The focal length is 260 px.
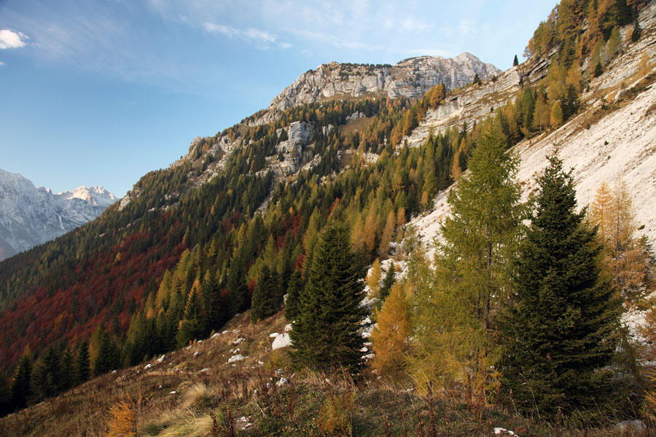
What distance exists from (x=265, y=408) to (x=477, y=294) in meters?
8.97

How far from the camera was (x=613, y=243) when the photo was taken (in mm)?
18250

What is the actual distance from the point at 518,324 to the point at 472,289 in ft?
6.24

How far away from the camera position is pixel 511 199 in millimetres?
10492

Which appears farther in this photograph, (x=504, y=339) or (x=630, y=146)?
(x=630, y=146)

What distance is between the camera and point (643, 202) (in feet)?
69.5

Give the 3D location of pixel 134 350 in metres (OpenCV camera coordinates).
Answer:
(-28.89, 19.75, 38.75)

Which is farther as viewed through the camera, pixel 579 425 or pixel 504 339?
pixel 504 339

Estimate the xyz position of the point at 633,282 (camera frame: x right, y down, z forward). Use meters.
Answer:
(20.05, 4.24, 17.06)

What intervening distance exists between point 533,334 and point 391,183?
66716 mm

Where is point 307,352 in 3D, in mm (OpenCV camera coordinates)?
(-1177, 7621, 14711)

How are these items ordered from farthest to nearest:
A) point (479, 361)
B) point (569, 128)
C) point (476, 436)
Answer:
point (569, 128) → point (479, 361) → point (476, 436)

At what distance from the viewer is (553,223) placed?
891 centimetres

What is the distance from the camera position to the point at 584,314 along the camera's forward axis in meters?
8.11

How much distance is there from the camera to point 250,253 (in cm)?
7162

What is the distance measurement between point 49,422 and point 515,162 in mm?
22012

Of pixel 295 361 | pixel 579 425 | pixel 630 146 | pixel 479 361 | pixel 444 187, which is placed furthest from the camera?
pixel 444 187

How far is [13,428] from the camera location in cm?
1078

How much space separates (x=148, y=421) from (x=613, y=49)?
92644 mm

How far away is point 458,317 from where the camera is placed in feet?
34.7

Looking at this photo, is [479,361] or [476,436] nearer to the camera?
[476,436]

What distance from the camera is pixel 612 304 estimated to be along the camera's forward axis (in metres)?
8.52

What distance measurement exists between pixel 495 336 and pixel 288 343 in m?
19.9
